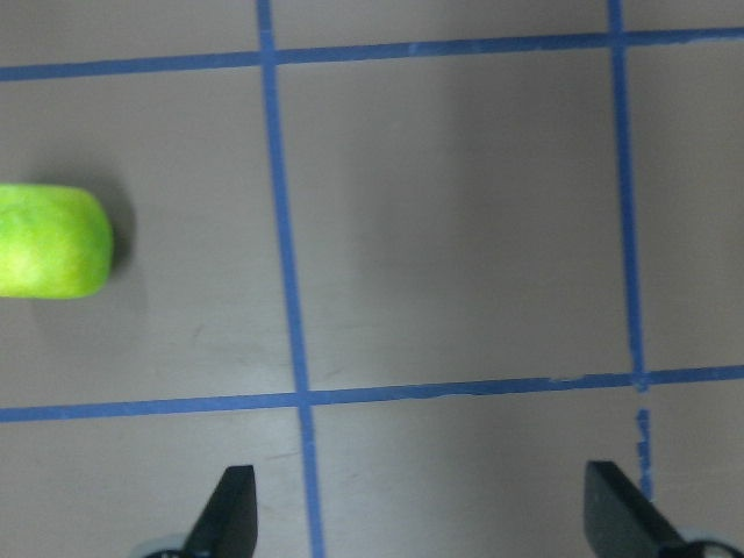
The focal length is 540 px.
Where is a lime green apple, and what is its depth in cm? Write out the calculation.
Pixel: (55, 227)
Endpoints: (56, 186), (56, 298)
Size in the image = 298 - 186 = 112 px
Real size: about 6.9 cm
Distance = focal length * real size / size in the image = 540 * 6.9 / 112 = 33.3 cm
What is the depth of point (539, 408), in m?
0.377
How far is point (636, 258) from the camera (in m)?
0.371
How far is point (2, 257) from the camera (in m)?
0.311
